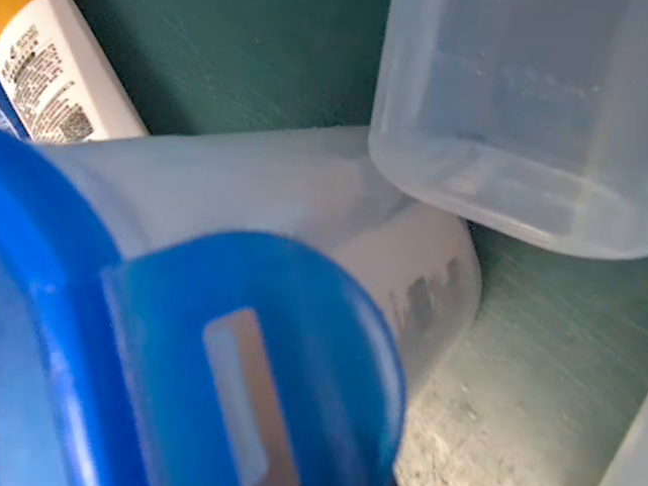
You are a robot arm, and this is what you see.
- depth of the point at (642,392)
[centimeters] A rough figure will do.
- Looks like 19 centimeters.
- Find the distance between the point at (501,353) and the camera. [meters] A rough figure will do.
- Close to 0.20 meters.
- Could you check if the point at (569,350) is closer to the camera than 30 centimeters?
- yes
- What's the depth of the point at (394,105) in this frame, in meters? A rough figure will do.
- The depth is 0.14 meters.
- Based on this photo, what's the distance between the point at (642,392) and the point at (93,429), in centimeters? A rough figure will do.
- About 16 centimeters, straight-line.
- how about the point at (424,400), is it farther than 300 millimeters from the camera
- no
